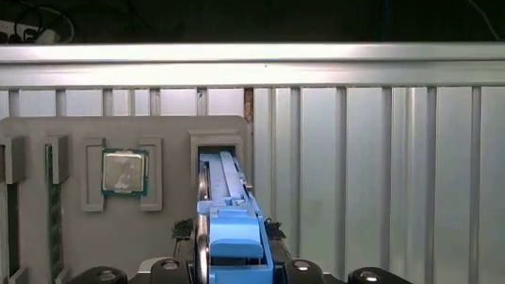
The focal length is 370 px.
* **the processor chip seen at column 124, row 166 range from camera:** 29.5cm
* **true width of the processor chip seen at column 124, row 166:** 3.5cm
